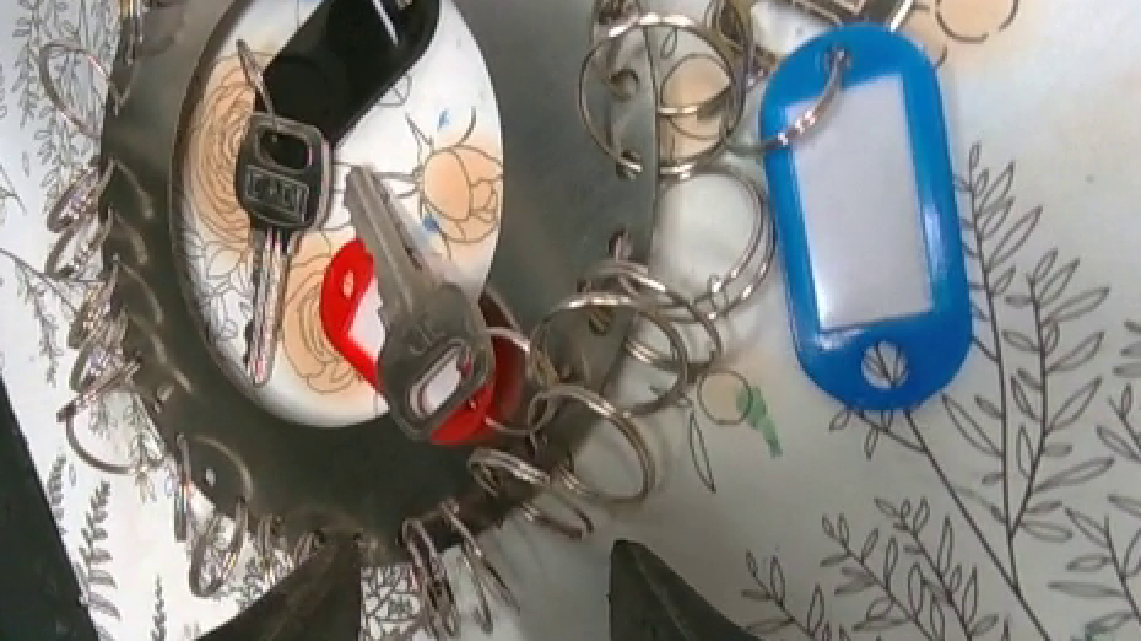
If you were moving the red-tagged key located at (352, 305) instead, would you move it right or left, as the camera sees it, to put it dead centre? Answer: right
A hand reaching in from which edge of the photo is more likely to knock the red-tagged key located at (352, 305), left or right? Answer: left
